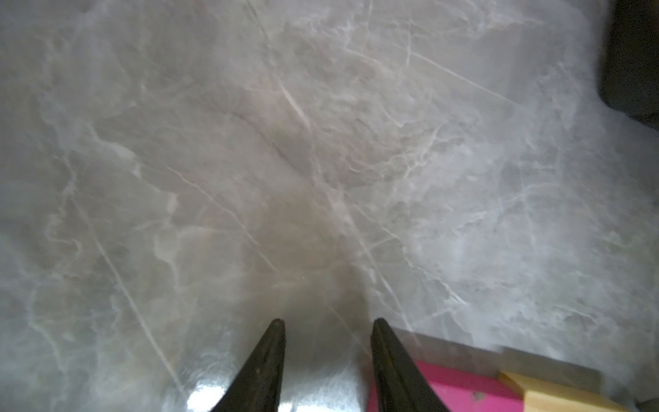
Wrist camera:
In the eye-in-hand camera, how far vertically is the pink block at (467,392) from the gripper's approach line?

1.8cm down.

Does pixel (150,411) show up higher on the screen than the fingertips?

No.

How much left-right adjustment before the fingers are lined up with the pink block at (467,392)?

5.7cm right.

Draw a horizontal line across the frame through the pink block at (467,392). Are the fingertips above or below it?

Above.

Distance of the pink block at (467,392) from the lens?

9.4cm.

